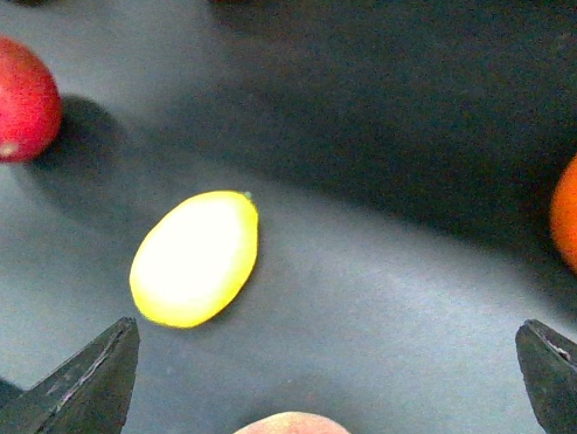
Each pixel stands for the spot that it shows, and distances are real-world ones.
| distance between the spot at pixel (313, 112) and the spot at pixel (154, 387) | 8 inches. |
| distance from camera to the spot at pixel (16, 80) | 11 inches. |
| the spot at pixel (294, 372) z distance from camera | 10 inches. |
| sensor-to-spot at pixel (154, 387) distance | 10 inches. |
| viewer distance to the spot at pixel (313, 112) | 12 inches. |
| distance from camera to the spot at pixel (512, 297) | 10 inches. |
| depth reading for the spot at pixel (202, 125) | 12 inches. |
